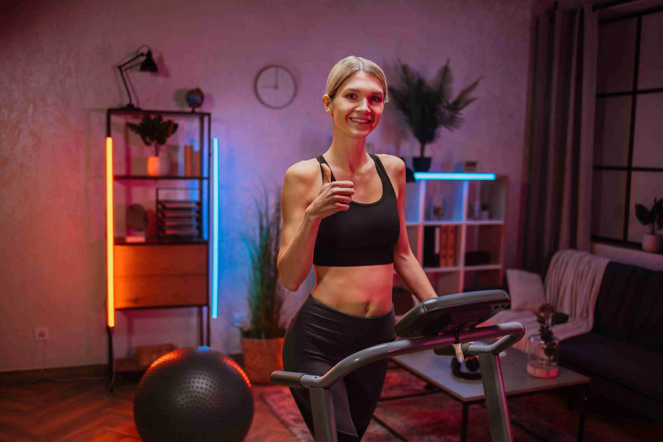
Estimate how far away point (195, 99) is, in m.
3.750
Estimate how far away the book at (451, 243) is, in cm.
437.1
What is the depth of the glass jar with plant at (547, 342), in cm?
300.2
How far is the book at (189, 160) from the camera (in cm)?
372.7
